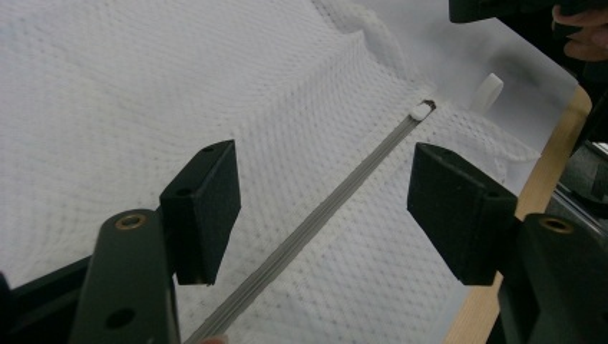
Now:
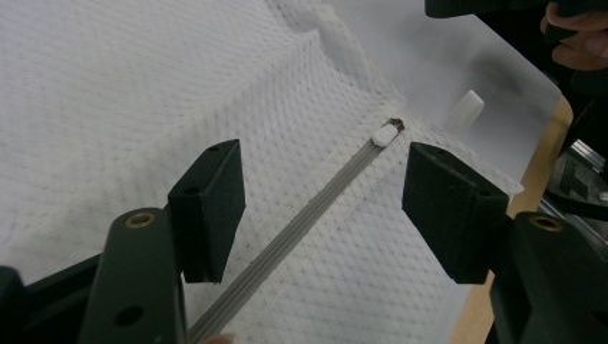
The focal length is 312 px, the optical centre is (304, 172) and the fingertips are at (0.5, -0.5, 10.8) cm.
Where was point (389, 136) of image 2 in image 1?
[424, 112]
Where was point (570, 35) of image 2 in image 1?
[575, 30]
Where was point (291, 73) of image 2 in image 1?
[341, 66]
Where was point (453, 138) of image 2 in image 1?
[478, 115]
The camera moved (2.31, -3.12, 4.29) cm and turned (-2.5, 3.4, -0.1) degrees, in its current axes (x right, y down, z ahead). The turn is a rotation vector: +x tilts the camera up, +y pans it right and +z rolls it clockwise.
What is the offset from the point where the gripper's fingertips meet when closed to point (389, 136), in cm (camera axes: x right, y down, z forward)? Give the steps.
Same point in image 1: (424, 112)
Lens distortion: small
With the camera's turn undone = (424, 112) rotated by (2.5, -3.4, 0.1) degrees = (404, 99)
Parallax in y = 99 - 136 = -37 px
Pixels from centre = 99 - 172 = -73 px
Depth = (focal length · move down - pixels from centre · move ahead) / parallax = (312 · (-3.12) - (-73) · 4.29) / (-37) = (-973.44 - (-313.17)) / (-37) = -660.27 / (-37) = 17.8 cm
Right of the camera = (x - centre x) · depth / focal length = (389 - 304) · 17.8 / 312 = 4.8 cm
Down from the camera = (y - centre y) · depth / focal length = (136 - 172) · 17.8 / 312 = -2.1 cm
Offset = (right, down, depth) - fingertips = (4.8, -2.1, 17.8) - (0.5, -0.5, 10.8) = (4.3, -1.6, 7.0) cm
Between the fingers? no
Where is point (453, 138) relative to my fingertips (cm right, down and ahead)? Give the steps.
Same point in image 1: (478, 115)
Lens distortion: small
With the camera's turn undone = (478, 115) rotated by (2.5, -3.4, 0.1) degrees = (456, 103)
Parallax in y = 103 - 138 = -35 px
Pixels from centre = 103 - 172 = -69 px
Depth = (focal length · move down - pixels from centre · move ahead) / parallax = (312 · (-3.12) - (-69) · 4.29) / (-35) = (-973.44 - (-296.01)) / (-35) = -677.43 / (-35) = 19.4 cm
Right of the camera = (x - centre x) · depth / focal length = (453 - 304) · 19.4 / 312 = 9.3 cm
Down from the camera = (y - centre y) · depth / focal length = (138 - 172) · 19.4 / 312 = -2.1 cm
Offset = (right, down, depth) - fingertips = (9.3, -2.1, 19.4) - (0.5, -0.5, 10.8) = (8.8, -1.6, 8.6) cm
Between the fingers? no
